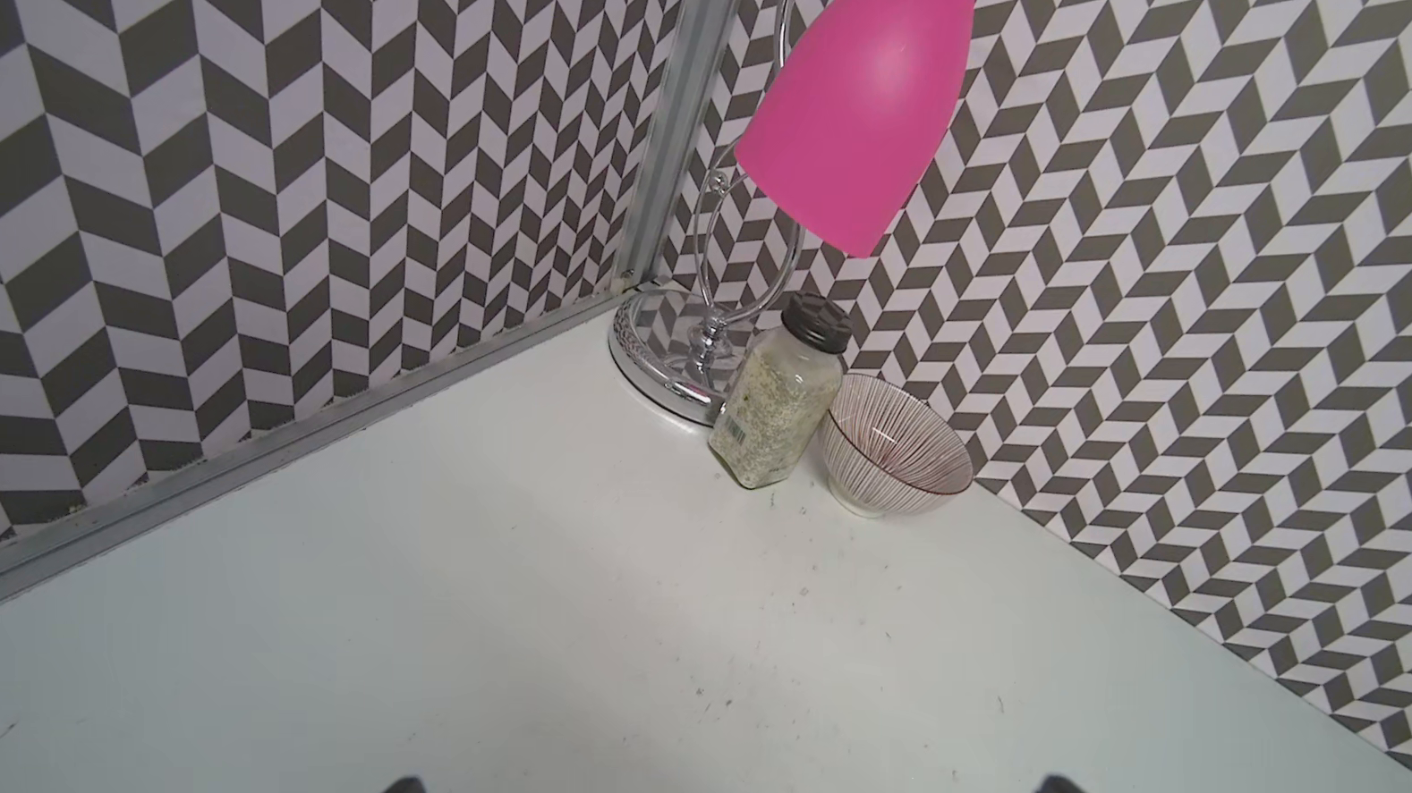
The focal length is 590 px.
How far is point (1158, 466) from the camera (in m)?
0.494
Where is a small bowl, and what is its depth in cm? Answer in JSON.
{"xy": [875, 481], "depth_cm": 38.3}
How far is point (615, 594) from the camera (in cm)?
30.5
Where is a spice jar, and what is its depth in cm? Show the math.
Pixel: (786, 384)
Edges: (733, 475), (830, 301)
Size in pixels = √((830 - 733)² + (475 - 301)²) = 199 px
True size ≈ 11.9 cm
Distance from the camera = focal length × true size / size in pixels = 590 × 11.9 / 199 = 35.3 cm
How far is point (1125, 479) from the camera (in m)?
0.508
